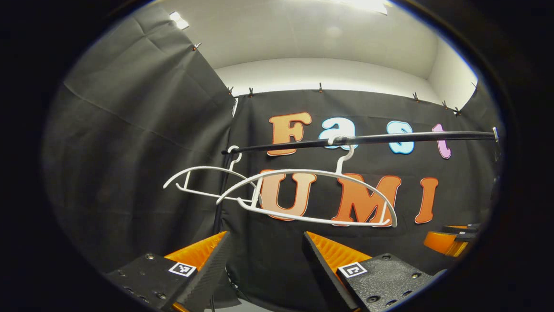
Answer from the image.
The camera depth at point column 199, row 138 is 0.762 m.
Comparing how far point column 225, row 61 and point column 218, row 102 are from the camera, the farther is point column 225, row 61.
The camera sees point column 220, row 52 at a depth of 1.682 m.
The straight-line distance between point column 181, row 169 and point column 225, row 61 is 2.227 m.
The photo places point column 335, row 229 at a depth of 0.654 m.
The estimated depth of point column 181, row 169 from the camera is 0.632 m.
